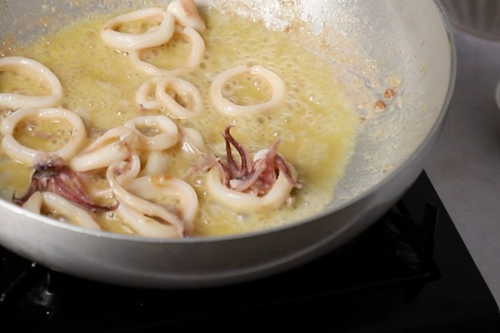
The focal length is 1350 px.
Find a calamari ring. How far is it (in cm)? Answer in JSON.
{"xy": [245, 197], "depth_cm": 65.8}
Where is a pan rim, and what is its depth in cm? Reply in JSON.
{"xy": [132, 238], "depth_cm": 56.4}
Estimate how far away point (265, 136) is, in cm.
71.9
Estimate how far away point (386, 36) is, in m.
0.744
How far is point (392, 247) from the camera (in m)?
0.658
